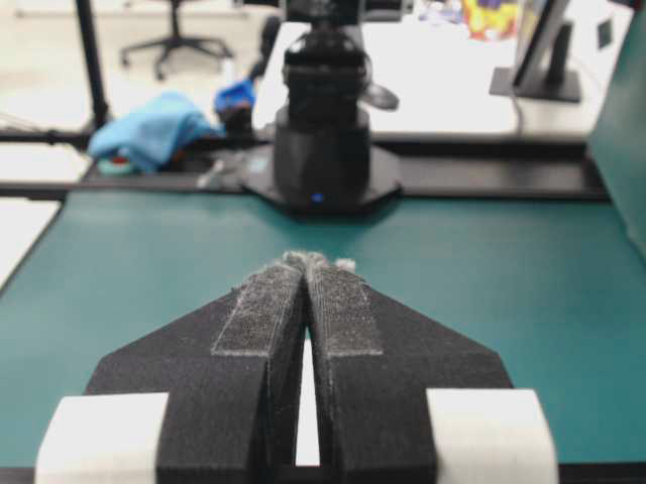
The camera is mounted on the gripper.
### If I'm looking through this camera, how far away is the blue cloth @ column 152, row 130? It may not be in the frame, in which case answer "unknown".
827 millimeters.

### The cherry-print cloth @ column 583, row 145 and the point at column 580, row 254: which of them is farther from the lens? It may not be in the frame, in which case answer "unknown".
unknown

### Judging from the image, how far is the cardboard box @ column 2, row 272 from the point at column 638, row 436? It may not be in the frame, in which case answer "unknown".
unknown

